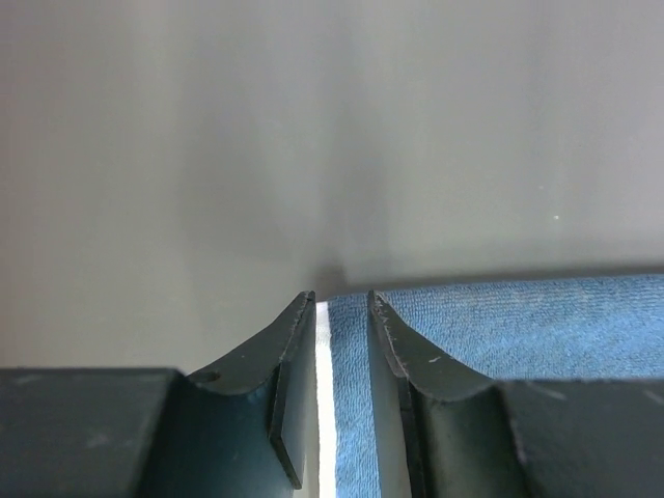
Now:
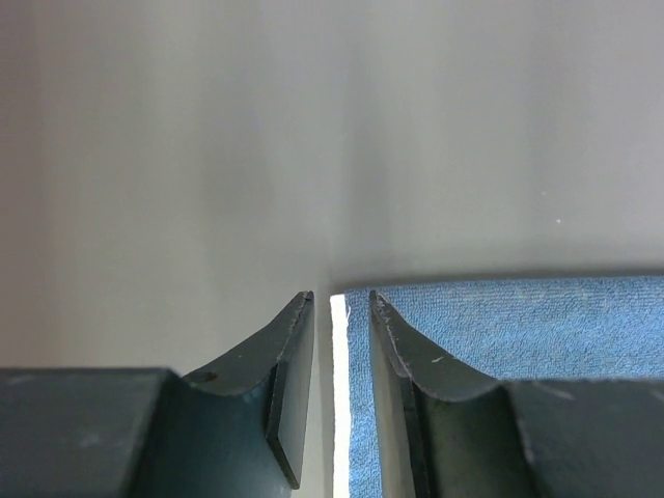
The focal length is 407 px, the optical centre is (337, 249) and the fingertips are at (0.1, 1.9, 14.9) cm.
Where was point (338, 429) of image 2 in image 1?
[323, 447]
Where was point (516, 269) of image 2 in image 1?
[512, 270]
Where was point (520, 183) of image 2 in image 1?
[516, 177]
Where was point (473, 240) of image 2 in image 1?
[467, 239]
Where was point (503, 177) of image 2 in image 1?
[498, 171]
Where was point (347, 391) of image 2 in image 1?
[331, 407]
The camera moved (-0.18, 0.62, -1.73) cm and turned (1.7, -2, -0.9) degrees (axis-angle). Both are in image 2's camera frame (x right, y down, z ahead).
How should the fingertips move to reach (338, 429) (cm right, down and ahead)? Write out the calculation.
Match in image 1: (323, 447)
Lens distortion: small
Corrected for the turn = (323, 447) rotated by (-1.7, 2, 0.9) degrees = (334, 462)
Shift in y = 462 - 429 = 33 px
Pixels from centre = 462 - 249 = 213 px
Depth = (focal length × move down - pixels from centre × move ahead) / shift = (407 × 0.62 - 213 × (-1.73)) / 33 = (252.34 - (-368.49)) / 33 = 620.83 / 33 = 18.8 cm
Right of the camera = (x - centre x) × depth / focal length = (338 - 337) × 18.8 / 407 = 0.0 cm
Down from the camera = (y - centre y) × depth / focal length = (429 - 249) × 18.8 / 407 = 8.3 cm
From the fingertips = (right, down, depth) - fingertips = (0.0, 8.3, 18.8) - (0.1, 1.9, 14.9) = (-0.1, 6.4, 3.9) cm
Between the fingers? no
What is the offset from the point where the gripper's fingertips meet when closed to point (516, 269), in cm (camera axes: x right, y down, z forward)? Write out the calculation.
Match in image 1: (512, 270)
Lens distortion: small
Corrected for the turn = (512, 270) rotated by (-1.7, 2, 0.9) degrees = (529, 285)
Shift in y = 285 - 269 = 16 px
Pixels from centre = 285 - 249 = 36 px
Depth = (focal length × move down - pixels from centre × move ahead) / shift = (407 × 0.62 - 36 × (-1.73)) / 16 = (252.34 - (-62.28)) / 16 = 314.62 / 16 = 19.7 cm
Right of the camera = (x - centre x) × depth / focal length = (516 - 337) × 19.7 / 407 = 8.7 cm
Down from the camera = (y - centre y) × depth / focal length = (269 - 249) × 19.7 / 407 = 1.0 cm
From the fingertips = (right, down, depth) - fingertips = (8.7, 1.0, 19.7) - (0.1, 1.9, 14.9) = (8.6, -0.9, 4.8) cm
Between the fingers? no
